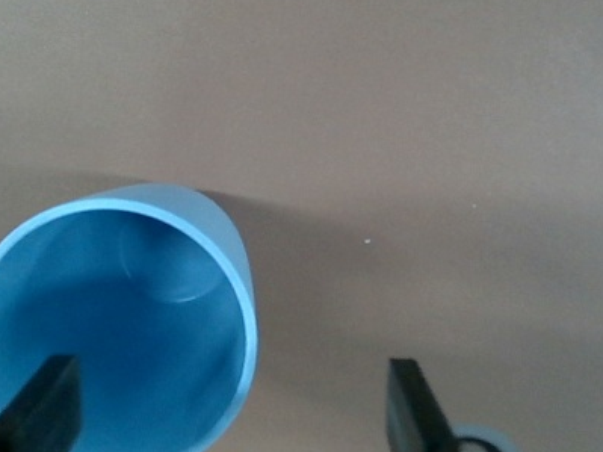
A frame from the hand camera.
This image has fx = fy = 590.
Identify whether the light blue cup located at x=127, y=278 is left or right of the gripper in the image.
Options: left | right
left
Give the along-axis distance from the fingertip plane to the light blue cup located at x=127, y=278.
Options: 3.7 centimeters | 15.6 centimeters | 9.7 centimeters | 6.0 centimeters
9.7 centimeters
